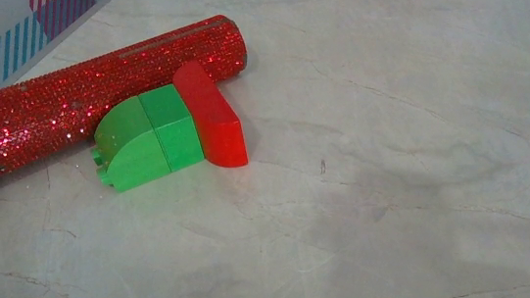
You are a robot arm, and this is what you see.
Query: how long is the green block at pixel [168, 115] actually, not in the image
Measure in metres.
Result: 0.04
Query: Determine whether the green block at pixel [168, 115] is narrower than 0.03 m. Return a boolean.
Result: True
Query: Find the depth of the red glitter tube at pixel [51, 111]. Measure in metres.
Result: 0.19
Query: What's the depth to the green block at pixel [168, 115] in metres?
Result: 0.19
